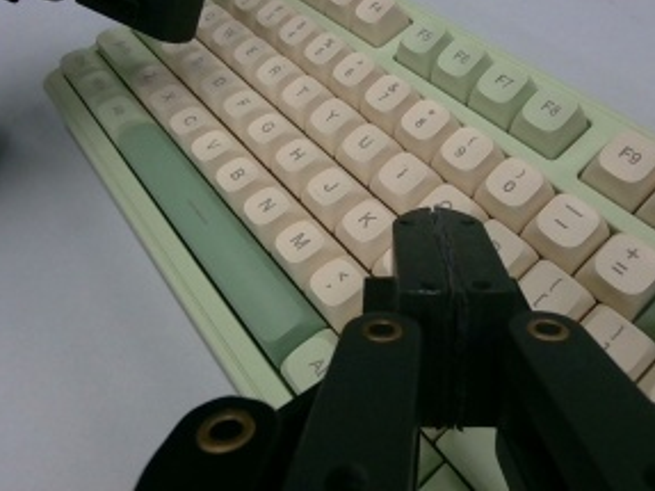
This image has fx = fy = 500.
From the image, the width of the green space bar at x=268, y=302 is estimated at 17 mm.
